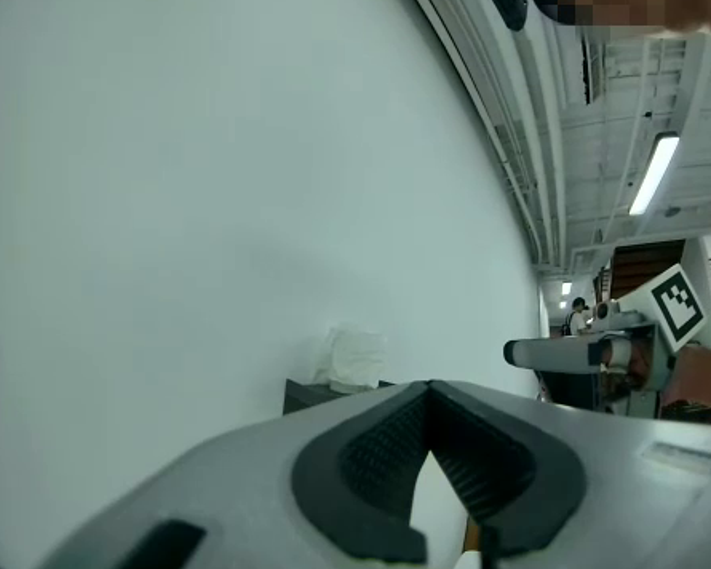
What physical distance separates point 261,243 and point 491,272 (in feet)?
4.20

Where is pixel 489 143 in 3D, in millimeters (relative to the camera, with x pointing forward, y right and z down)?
(1492, 996, -1115)

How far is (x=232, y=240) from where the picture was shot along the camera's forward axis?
0.32 metres

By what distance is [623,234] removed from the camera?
2.13 meters

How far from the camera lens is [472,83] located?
94.6cm

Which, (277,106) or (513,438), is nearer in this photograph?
(513,438)

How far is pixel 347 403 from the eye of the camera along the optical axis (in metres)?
0.09

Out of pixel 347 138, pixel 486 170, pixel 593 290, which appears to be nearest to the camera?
pixel 347 138

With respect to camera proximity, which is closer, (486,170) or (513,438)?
(513,438)

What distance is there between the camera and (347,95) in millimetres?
474

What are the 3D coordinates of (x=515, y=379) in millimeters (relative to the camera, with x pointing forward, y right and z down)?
(1690, 1313, 848)

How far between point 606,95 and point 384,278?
7.202 feet

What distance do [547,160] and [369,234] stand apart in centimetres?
226.2

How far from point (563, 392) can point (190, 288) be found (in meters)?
0.43

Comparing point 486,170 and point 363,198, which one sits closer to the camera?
point 363,198

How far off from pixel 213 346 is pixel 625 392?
45.1 cm

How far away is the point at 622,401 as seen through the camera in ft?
0.40

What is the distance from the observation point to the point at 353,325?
474 millimetres

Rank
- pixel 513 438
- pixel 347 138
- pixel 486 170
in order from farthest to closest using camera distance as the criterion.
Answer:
pixel 486 170 → pixel 347 138 → pixel 513 438

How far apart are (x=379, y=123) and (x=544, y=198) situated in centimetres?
204.8

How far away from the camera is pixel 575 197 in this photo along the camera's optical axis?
1968 millimetres

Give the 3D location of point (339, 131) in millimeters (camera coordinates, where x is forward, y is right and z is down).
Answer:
(460, -46, -317)

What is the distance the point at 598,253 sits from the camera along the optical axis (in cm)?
264.5
